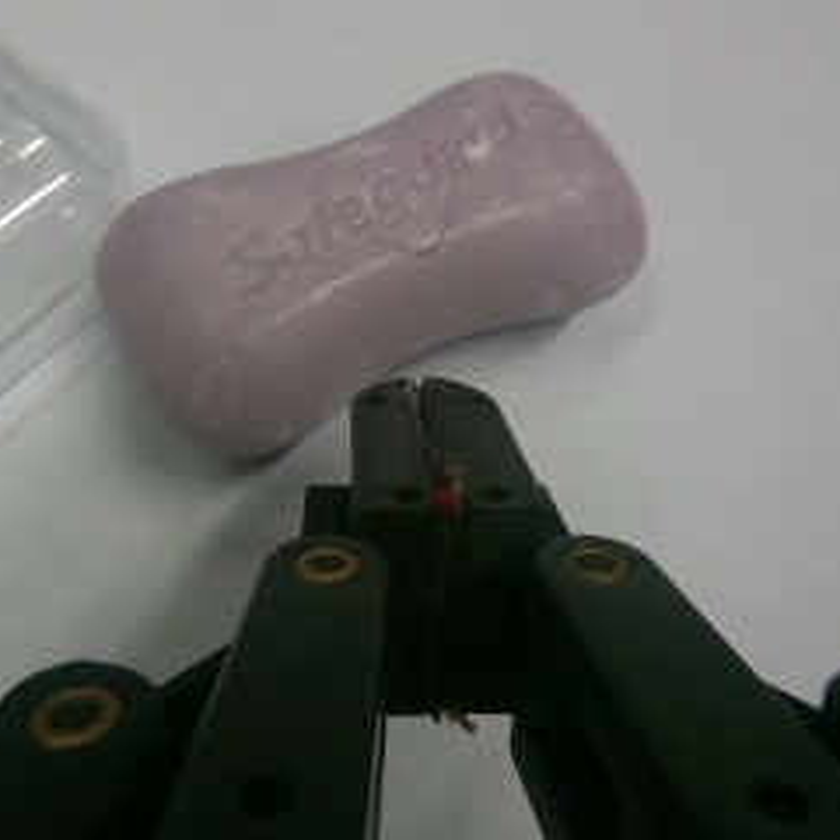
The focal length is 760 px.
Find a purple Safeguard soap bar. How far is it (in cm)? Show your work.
Pixel: (376, 253)
Opposite edges: (131, 360), (604, 140)
Size in the image = sqrt((604 - 131)^2 + (360 - 140)^2) = 522 px
True size ≈ 8.9 cm
Distance from the camera = focal length * true size / size in the image = 760 * 8.9 / 522 = 13.0 cm
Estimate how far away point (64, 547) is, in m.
0.128
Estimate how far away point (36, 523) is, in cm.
12.9
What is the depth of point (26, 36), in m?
0.174
